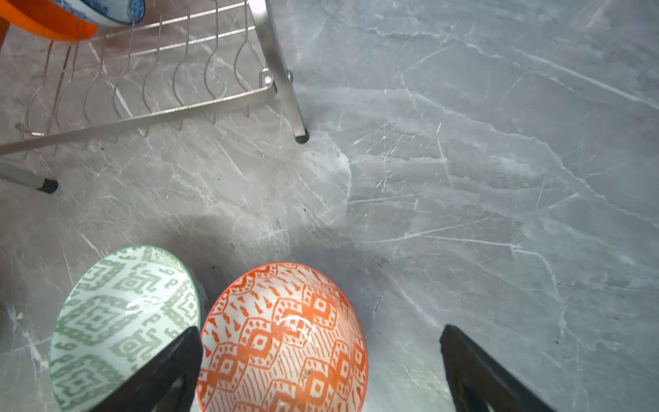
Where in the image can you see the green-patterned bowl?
[121, 319]

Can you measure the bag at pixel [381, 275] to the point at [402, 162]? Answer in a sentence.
I don't see any bag in this image.

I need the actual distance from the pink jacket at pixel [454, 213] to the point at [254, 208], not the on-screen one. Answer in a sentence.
I can't see the pink jacket here.

